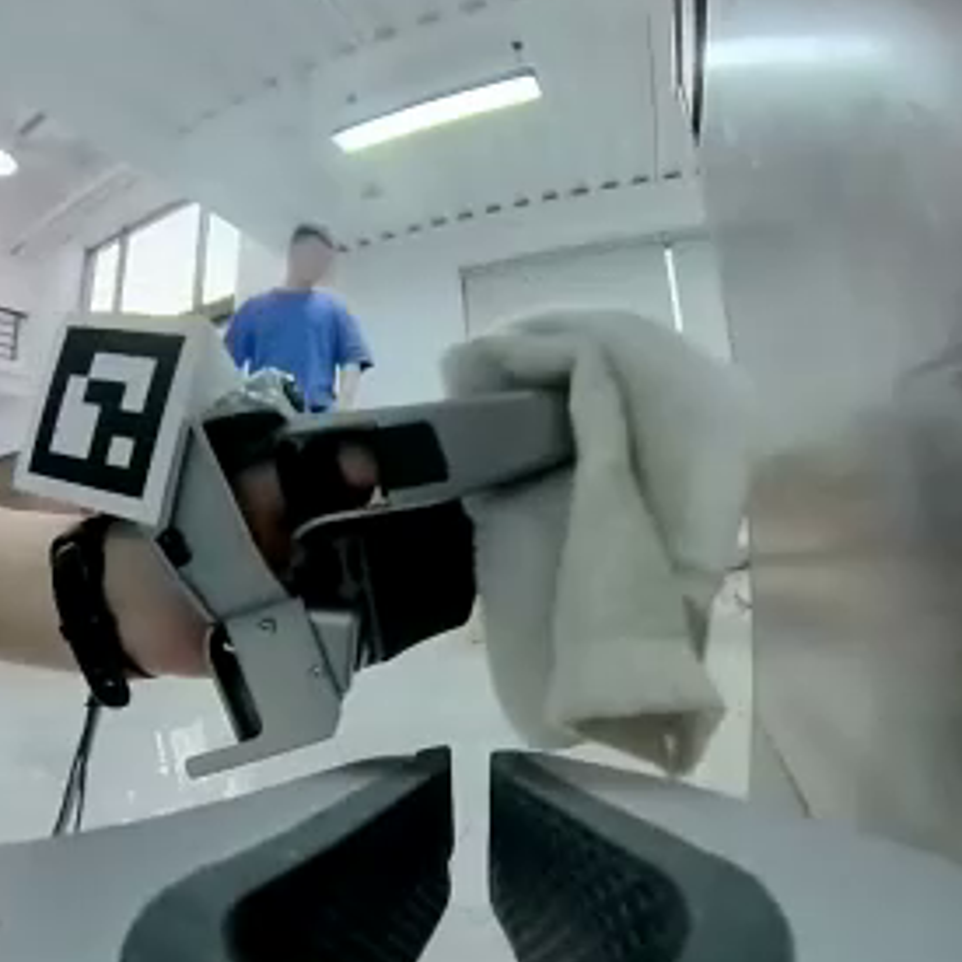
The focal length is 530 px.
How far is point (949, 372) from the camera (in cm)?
11.0
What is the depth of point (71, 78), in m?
2.26
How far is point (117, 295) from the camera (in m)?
6.73
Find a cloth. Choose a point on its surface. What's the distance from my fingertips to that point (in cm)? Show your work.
Where the fingertips would meet: at (430, 730), depth ≈ 10.7 cm
Cloth: at (603, 568), depth ≈ 15.6 cm
Ahead = object depth - fingertip depth = 15.6 - 10.7 = 4.9 cm
Right of the fingertips ≈ 5.0 cm
Down from the fingertips ≈ -2.7 cm
Distance = √(ahead² + right² + down²) = √(4.9² + 5.0² + (-2.7)²) = 7.5 cm
